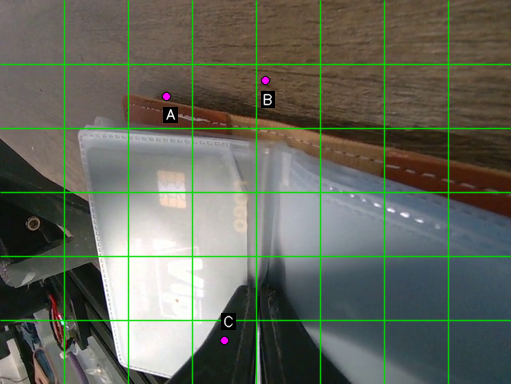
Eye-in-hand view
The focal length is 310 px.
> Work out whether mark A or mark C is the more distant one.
Mark A.
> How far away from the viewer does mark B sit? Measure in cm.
8.0 centimetres.
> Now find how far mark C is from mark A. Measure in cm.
8.5 centimetres.
